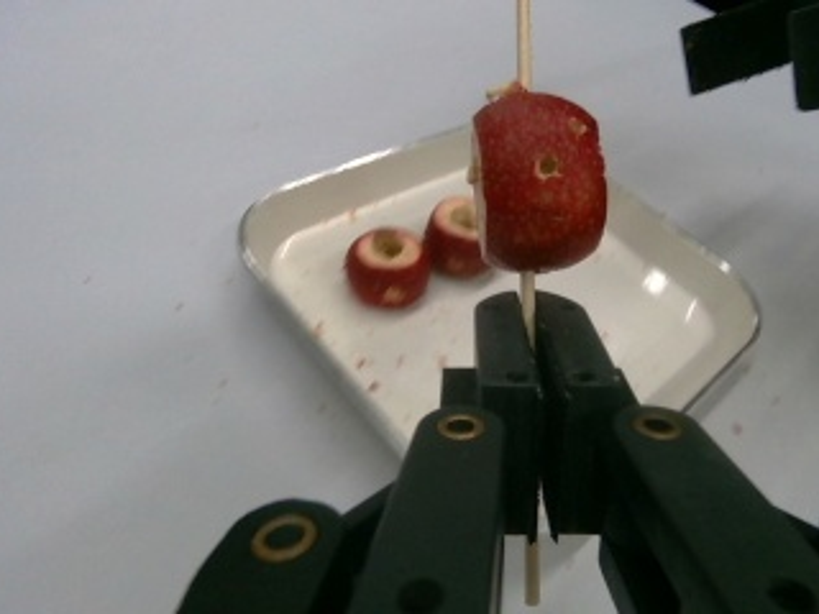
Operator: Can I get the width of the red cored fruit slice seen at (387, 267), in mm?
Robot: 27 millimeters
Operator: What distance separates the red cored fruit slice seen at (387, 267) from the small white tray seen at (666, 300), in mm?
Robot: 115 millimeters
